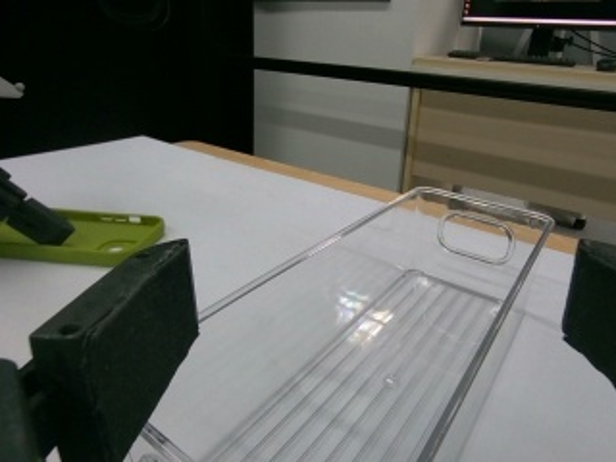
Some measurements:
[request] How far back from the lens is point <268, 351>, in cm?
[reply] Point <268, 351> sits about 21.0 cm away.
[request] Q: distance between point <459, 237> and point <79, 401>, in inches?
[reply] Around 11.2 in, point to point.
